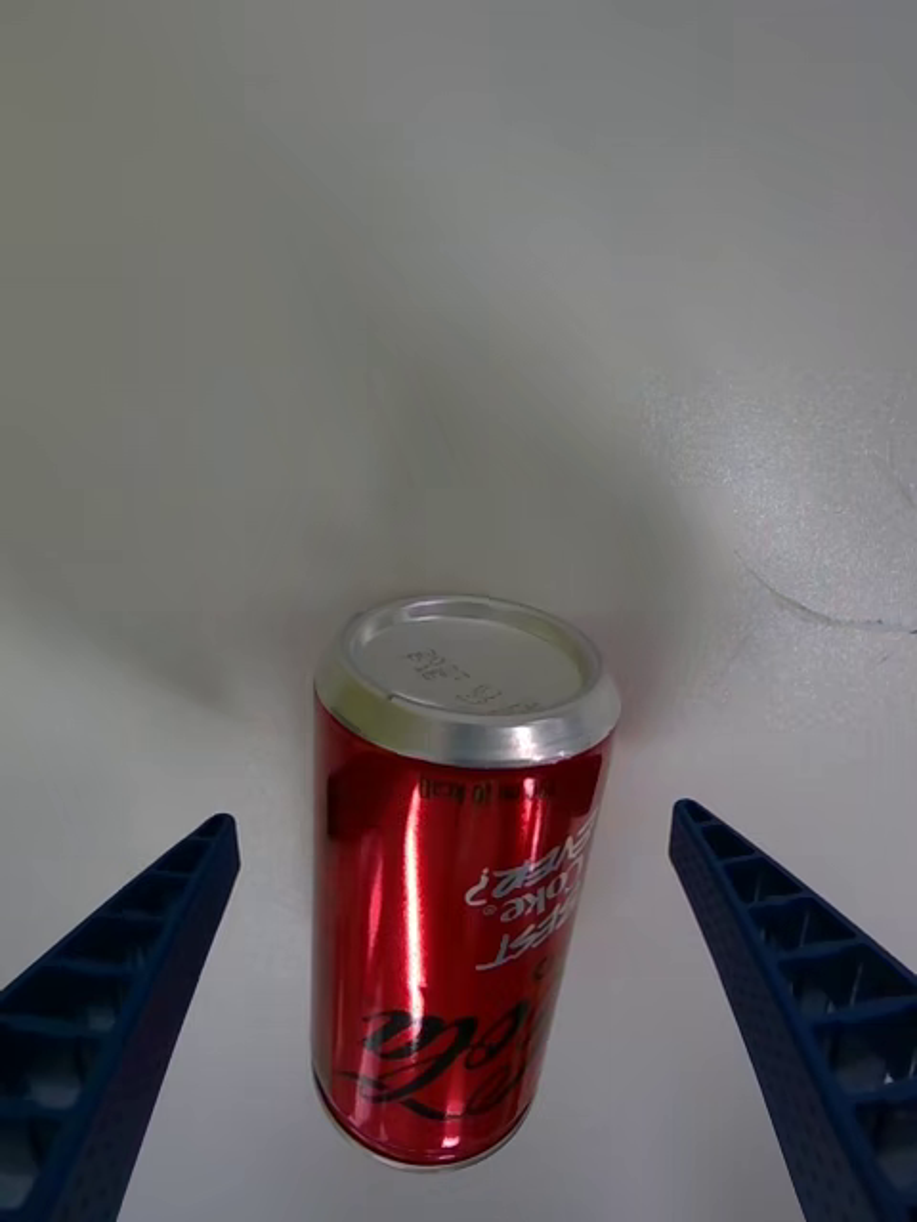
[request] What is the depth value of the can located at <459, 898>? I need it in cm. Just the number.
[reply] 11.4
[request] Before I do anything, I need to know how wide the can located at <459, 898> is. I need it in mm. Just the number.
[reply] 47
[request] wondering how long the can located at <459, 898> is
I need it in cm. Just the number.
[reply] 11.1
